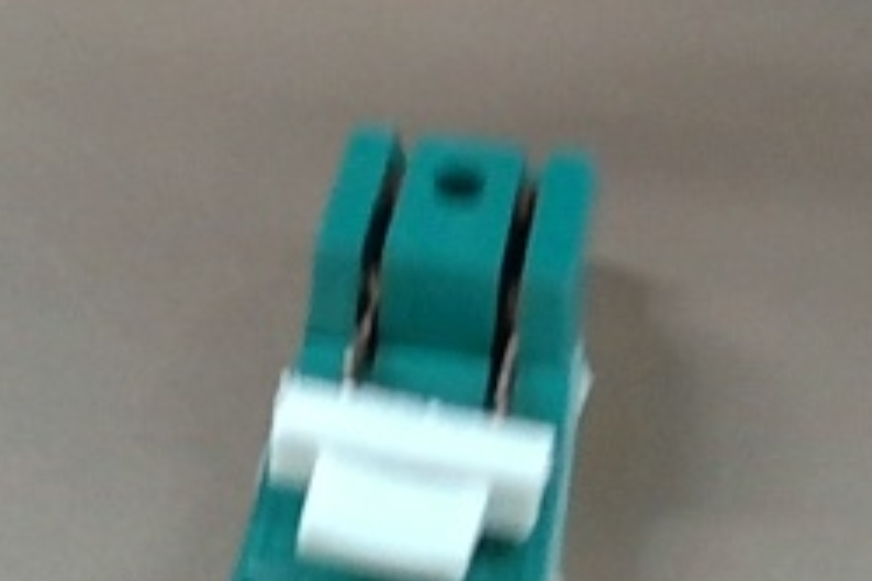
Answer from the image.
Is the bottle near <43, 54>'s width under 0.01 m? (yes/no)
Bottle not found.

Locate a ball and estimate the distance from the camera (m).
Ball not visible.

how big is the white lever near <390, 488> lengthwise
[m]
0.038 m.

